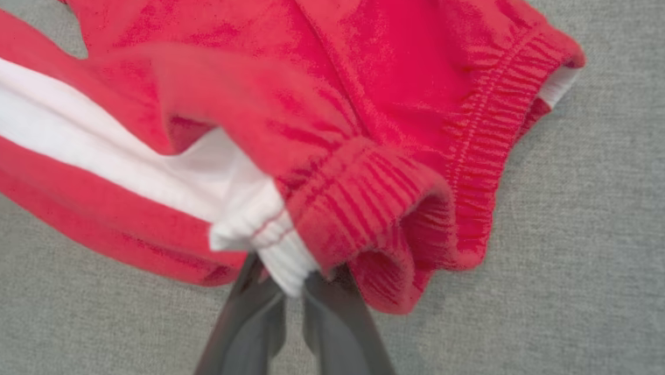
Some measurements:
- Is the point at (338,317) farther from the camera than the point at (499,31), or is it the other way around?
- The point at (499,31)
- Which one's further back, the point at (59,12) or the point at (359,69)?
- The point at (59,12)
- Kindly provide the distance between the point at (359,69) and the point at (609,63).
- 3.8 in
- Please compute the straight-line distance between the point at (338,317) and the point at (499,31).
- 4.8 in
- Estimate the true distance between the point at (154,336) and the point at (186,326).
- 0.7 in
